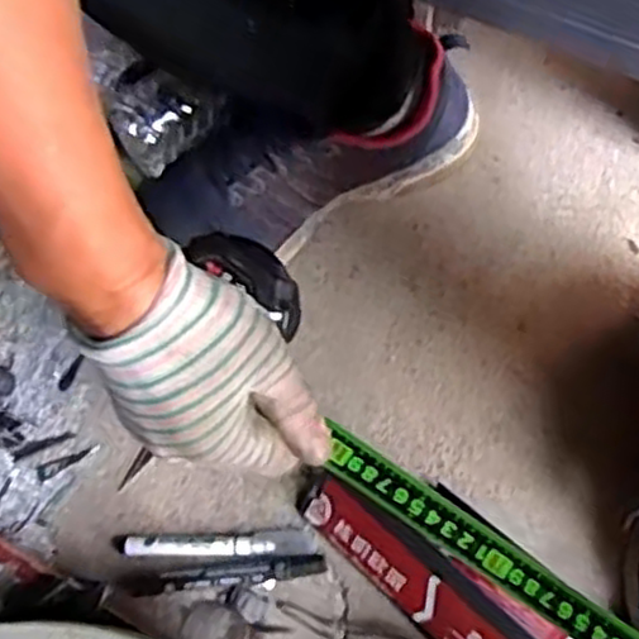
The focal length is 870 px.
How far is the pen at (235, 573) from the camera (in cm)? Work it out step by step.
Edges: (120, 586), (327, 563)
Physical size across the line of sight ≈ 13.6 cm
Size in pixels = √((327 - 120)² + (586 - 563)²) = 208 px
Distance from the camera = focal length · physical size / size in pixels = 870 · 13.6 / 208 = 56.9 cm
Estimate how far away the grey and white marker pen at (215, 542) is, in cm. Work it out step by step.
Edges: (116, 547), (315, 540)
Physical size across the line of sight ≈ 13.3 cm
Size in pixels = √((315 - 116)² + (547 - 540)²) = 199 px
Distance from the camera = focal length · physical size / size in pixels = 870 · 13.3 / 199 = 58.1 cm
